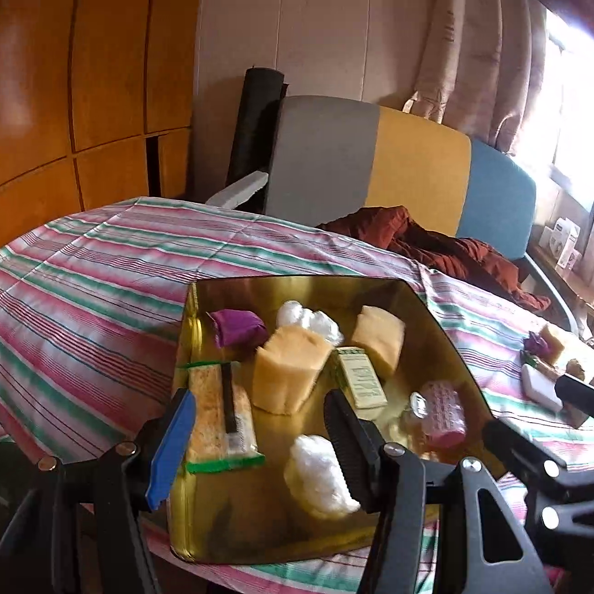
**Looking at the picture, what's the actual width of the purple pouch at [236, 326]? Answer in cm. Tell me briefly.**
Roughly 5.4cm.

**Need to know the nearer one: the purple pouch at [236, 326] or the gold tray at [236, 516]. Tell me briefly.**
Should be the gold tray.

